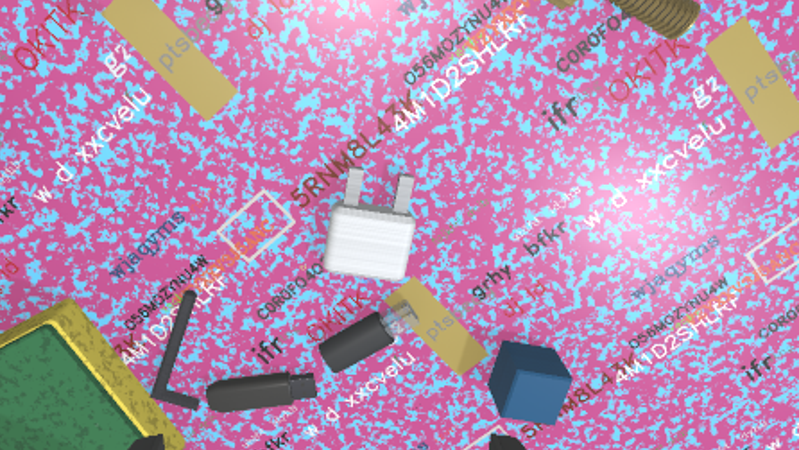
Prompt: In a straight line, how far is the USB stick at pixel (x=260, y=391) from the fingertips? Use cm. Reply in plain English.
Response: The distance separating the USB stick at pixel (x=260, y=391) from the fingertips is 18.4 cm.

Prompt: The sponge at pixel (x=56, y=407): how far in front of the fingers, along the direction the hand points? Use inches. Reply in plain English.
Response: The approach-axis offset between the TCP and the sponge at pixel (x=56, y=407) is 5.1 in.

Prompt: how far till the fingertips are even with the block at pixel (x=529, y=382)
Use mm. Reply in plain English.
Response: Along the gripper's pointing direction, the block at pixel (x=529, y=382) lies ahead of the fingertips by 134 mm.

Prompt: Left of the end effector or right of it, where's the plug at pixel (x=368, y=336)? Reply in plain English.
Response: To bring the tool in line with the plug at pixel (x=368, y=336), nudge it right.

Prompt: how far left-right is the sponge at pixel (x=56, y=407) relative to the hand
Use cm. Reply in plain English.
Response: The horizontal offset in the image from the tool tip to the sponge at pixel (x=56, y=407) is 12.3 cm to the left.

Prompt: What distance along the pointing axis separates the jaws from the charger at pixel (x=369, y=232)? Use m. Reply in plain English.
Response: The forward distance from the fingertips along the gripper's axis to the charger at pixel (x=369, y=232) is 0.146 m.

